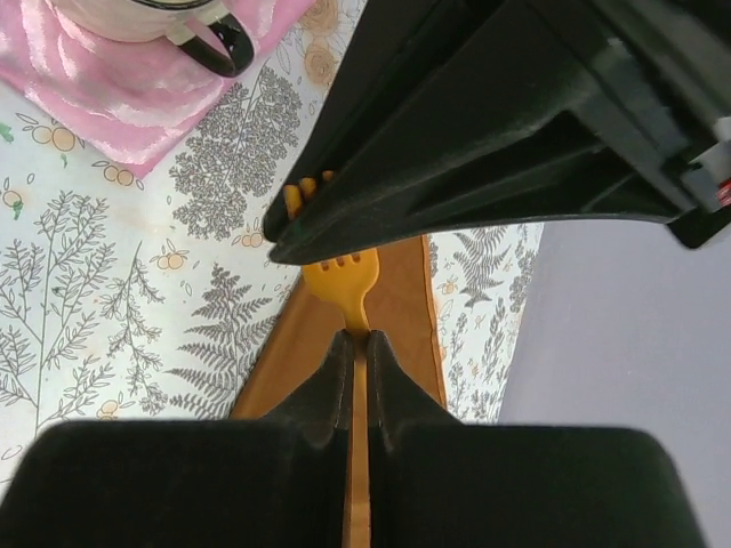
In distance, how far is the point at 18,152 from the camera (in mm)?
243

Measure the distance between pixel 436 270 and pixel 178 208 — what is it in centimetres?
25.9

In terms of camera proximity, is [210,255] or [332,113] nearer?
[332,113]

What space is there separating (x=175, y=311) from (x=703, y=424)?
498mm

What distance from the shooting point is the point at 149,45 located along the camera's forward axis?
260mm

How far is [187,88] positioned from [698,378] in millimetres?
523

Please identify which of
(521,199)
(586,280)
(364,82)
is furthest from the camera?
(586,280)

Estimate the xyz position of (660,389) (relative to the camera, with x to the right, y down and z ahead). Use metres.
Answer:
(0.312, 0.117, 0.469)

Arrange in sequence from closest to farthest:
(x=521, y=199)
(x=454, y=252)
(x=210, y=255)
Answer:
(x=521, y=199) < (x=210, y=255) < (x=454, y=252)

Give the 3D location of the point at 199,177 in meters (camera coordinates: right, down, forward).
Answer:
(-0.113, -0.069, 0.303)

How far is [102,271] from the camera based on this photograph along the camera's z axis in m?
0.278

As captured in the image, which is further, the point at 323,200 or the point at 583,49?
the point at 323,200

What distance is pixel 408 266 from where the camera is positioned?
1.422 ft

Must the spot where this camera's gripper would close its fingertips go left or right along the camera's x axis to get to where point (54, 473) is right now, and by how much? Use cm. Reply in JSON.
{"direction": "left", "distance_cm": 2.1}

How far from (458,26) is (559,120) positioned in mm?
28

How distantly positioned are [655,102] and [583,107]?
16 millimetres

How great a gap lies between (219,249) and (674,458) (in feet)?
1.589

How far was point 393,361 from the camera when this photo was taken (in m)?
0.109

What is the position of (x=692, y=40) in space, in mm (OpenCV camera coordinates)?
(47, -34, 64)

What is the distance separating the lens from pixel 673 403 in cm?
45.9

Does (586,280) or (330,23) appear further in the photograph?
(586,280)

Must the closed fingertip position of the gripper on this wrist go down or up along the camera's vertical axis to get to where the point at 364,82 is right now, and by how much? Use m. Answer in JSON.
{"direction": "up", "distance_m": 0.061}

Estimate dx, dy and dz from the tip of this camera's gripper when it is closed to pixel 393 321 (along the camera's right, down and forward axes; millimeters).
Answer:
(28, 22, 285)

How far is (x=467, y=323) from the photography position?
507 millimetres

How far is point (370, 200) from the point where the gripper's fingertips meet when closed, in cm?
6.2

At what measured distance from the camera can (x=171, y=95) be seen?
0.874 feet

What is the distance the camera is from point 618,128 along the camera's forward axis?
8.2 centimetres
